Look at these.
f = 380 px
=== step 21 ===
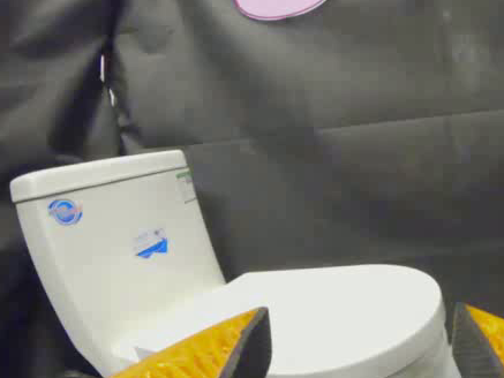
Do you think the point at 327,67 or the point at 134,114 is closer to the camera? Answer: the point at 327,67
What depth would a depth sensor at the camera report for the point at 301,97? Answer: 837 millimeters
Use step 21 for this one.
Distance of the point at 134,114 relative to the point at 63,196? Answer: 488 millimeters
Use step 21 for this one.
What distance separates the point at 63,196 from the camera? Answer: 520 millimeters
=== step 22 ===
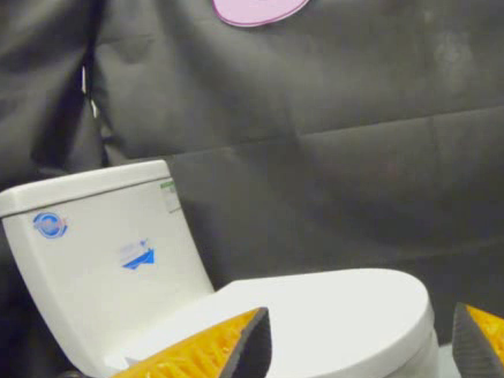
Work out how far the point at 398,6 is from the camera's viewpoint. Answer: 725 millimeters
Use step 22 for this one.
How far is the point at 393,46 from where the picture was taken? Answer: 749 millimeters
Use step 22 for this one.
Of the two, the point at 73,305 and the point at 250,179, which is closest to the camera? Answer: the point at 73,305
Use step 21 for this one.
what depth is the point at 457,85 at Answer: 717 millimeters
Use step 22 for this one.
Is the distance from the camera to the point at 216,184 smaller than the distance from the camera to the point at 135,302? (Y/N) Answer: N
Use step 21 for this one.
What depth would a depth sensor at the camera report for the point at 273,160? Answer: 892 millimeters
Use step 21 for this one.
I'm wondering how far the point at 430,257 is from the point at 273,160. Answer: 463 millimeters
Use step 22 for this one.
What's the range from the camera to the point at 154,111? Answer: 940 millimeters
